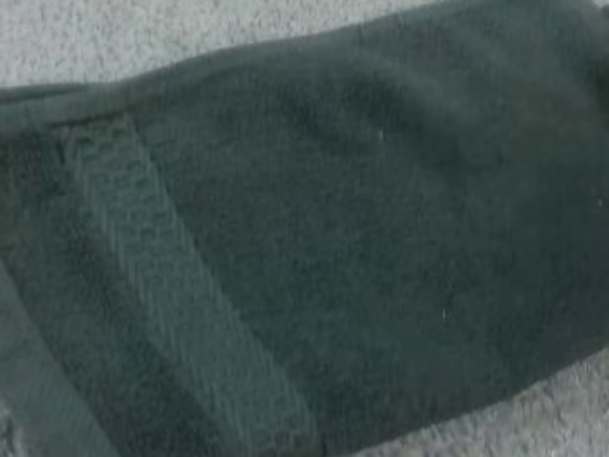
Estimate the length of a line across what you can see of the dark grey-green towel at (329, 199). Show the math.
Physical span ~ 14.6 cm
Edge pixels: (268, 44), (420, 427)
Span in the image = sqrt((420 - 268)**2 + (427 - 44)**2) = 412 px
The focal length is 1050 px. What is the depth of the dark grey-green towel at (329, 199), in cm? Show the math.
Distance = focal length * physical span / span in the image = 1050 * 14.6 / 412 = 37.2 cm
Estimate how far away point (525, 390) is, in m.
0.381
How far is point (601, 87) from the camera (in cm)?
44.8
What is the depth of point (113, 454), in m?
0.306
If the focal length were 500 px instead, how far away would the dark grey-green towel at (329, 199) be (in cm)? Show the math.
Distance = focal length * physical span / span in the image = 500 * 14.6 / 412 = 17.7 cm
